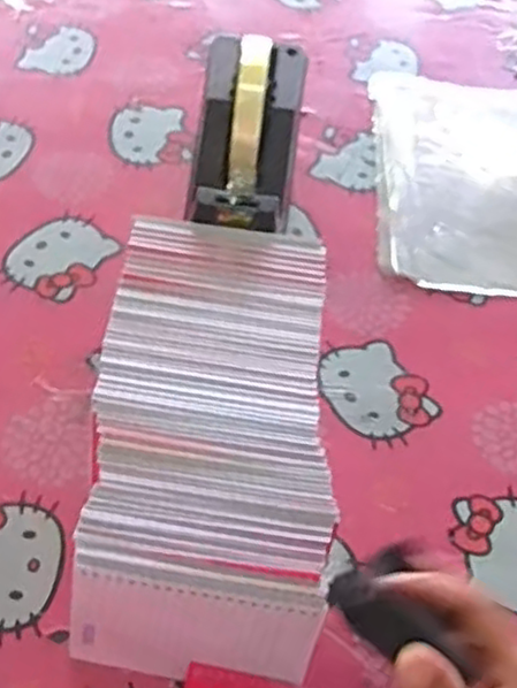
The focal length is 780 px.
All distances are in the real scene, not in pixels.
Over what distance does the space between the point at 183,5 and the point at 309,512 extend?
598 millimetres

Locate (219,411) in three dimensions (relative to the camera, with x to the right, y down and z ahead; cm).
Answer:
(-2.3, 4.0, 45.7)

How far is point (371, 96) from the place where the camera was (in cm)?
76.4

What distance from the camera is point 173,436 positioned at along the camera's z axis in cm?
44.2

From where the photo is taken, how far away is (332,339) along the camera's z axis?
0.59 meters

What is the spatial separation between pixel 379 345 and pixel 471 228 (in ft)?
0.50

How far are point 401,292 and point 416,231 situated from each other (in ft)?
0.22

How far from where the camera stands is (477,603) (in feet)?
1.14

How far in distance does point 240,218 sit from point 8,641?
30.6 cm

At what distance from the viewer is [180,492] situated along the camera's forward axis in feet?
1.39

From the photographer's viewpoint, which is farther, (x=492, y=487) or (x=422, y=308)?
(x=422, y=308)

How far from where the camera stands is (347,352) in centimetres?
58.1

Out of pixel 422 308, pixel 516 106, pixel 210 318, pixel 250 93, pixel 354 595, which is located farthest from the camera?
pixel 516 106

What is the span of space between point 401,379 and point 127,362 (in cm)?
21.2

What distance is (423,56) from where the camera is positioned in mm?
814

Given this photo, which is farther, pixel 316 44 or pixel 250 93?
pixel 316 44

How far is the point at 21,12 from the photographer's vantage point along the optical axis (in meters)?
0.79

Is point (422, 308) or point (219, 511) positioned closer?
point (219, 511)

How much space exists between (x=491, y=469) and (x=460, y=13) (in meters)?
0.55

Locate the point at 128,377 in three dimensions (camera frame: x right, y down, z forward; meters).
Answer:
(-0.078, 0.021, 0.460)

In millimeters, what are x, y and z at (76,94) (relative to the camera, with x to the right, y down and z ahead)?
(-167, -227, 722)

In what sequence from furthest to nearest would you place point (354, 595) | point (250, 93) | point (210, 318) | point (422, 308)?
point (422, 308) → point (250, 93) → point (210, 318) → point (354, 595)

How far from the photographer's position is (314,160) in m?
0.70
